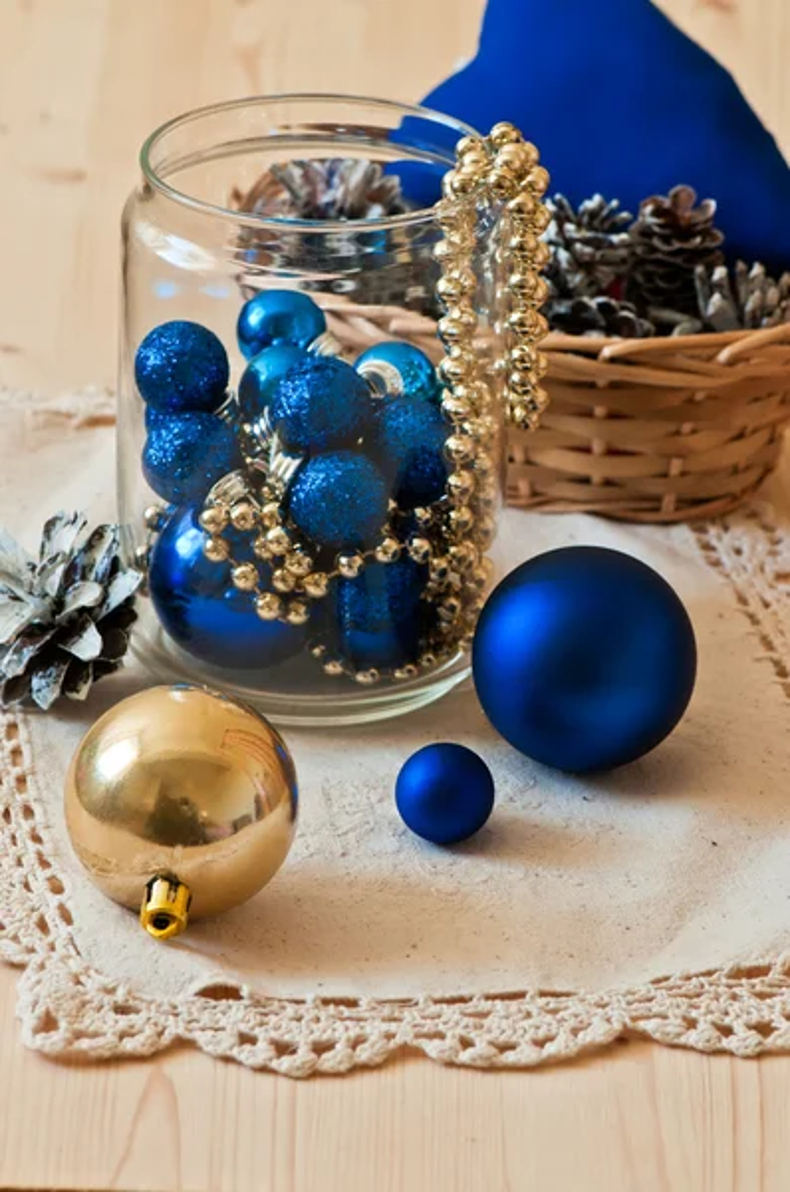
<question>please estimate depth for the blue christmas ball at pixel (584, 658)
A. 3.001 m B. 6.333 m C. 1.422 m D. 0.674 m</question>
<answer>D. 0.674 m</answer>
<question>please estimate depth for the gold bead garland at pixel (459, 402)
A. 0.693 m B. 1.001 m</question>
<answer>A. 0.693 m</answer>
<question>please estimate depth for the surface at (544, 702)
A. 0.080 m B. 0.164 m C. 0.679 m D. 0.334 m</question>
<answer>C. 0.679 m</answer>
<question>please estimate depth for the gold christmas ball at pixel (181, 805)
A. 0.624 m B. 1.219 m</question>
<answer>A. 0.624 m</answer>
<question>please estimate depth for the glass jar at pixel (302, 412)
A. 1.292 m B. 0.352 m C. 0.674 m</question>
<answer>C. 0.674 m</answer>
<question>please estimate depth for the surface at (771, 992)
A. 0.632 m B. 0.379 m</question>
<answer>A. 0.632 m</answer>
